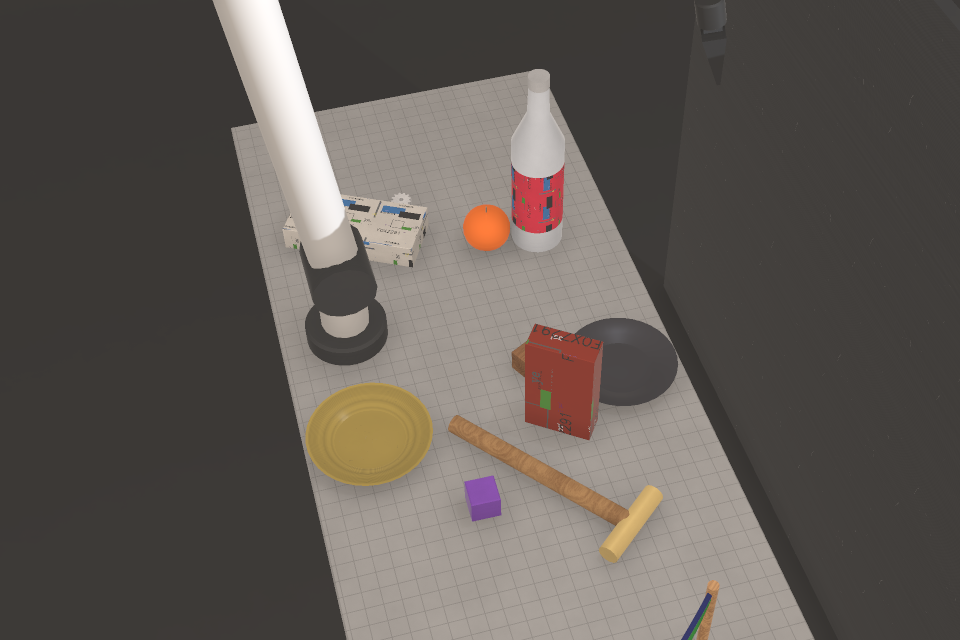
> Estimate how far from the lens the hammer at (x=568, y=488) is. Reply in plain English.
About 5.6 ft from the camera.
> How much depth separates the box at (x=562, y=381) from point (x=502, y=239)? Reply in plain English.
0.9 ft farther.
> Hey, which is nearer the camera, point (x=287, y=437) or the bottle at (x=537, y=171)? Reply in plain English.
The closer one is the bottle at (x=537, y=171).
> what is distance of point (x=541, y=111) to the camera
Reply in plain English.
That's 6.0 ft.
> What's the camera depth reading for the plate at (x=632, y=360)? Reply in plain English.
Approximately 6.1 ft.
